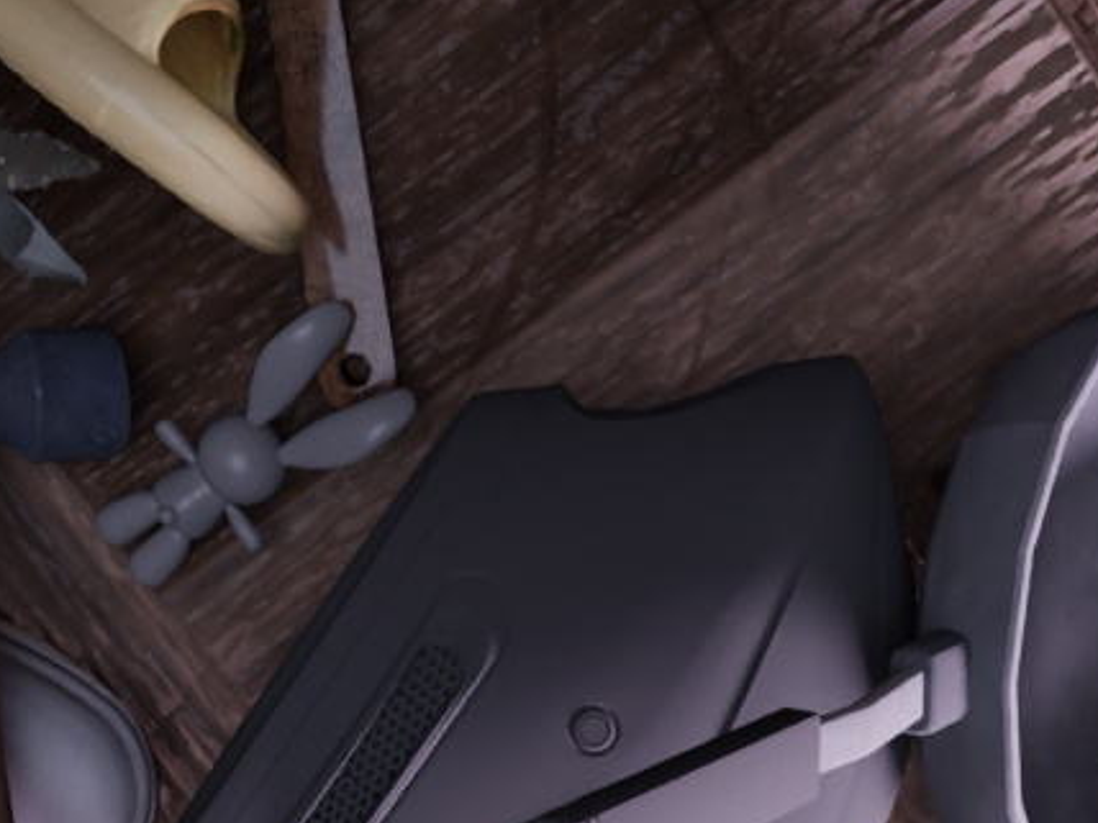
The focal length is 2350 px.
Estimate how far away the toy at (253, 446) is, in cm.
72.6
